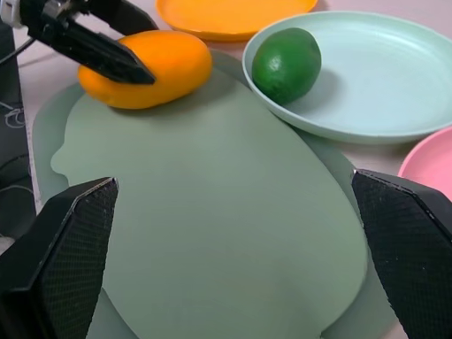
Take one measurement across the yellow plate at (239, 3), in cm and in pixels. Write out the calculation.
Actual size ≈ 19.9 cm
Edges: (156, 3), (317, 3)
Size in the image = 317 - 156 = 161 px
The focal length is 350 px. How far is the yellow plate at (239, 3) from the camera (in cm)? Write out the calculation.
Distance = focal length * actual size / size in the image = 350 * 19.9 / 161 = 43.3 cm
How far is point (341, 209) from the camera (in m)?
0.221
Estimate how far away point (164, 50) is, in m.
0.285
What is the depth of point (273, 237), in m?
0.213
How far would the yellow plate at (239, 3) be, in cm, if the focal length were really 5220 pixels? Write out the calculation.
Distance = focal length * actual size / size in the image = 5220 * 19.9 / 161 = 645.2 cm
